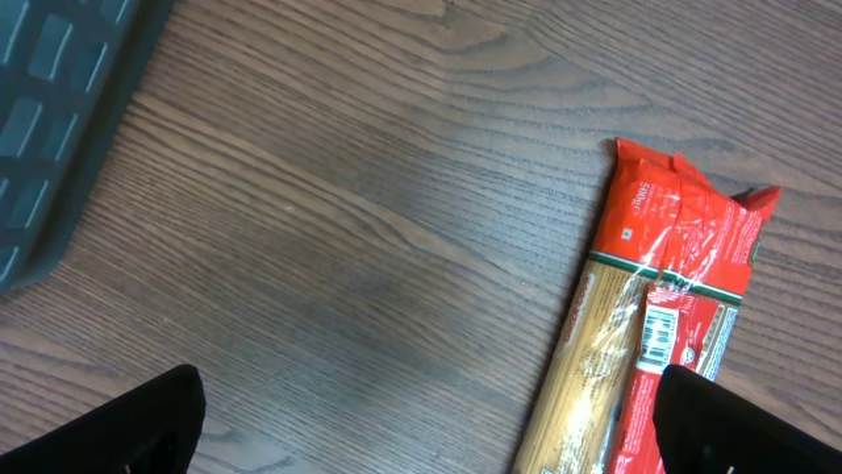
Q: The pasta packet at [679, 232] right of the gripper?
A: Yes.
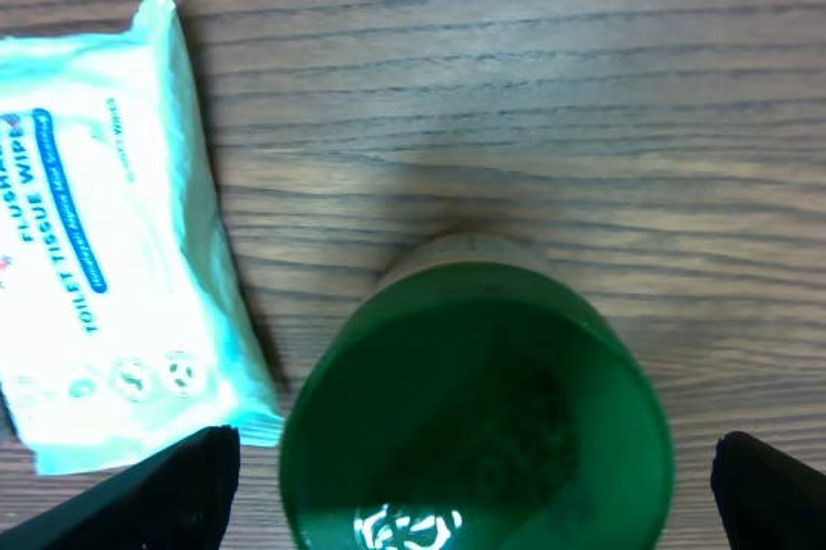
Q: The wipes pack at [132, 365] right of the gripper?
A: No.
